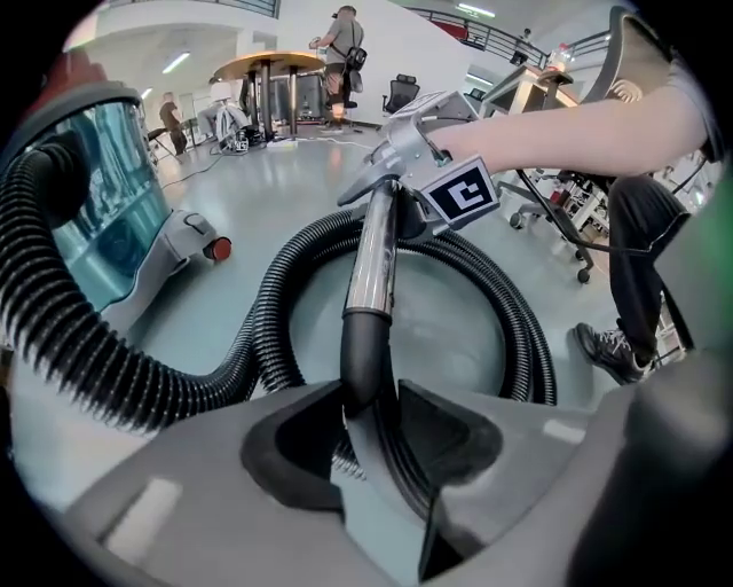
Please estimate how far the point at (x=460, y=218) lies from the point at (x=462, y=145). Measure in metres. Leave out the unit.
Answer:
0.068
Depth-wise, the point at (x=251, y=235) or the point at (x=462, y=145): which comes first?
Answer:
point at (x=462, y=145)
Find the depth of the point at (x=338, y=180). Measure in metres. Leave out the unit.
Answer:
0.532
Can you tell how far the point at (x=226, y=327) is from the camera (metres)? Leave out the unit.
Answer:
0.198
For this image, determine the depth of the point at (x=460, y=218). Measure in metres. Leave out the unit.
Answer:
0.147
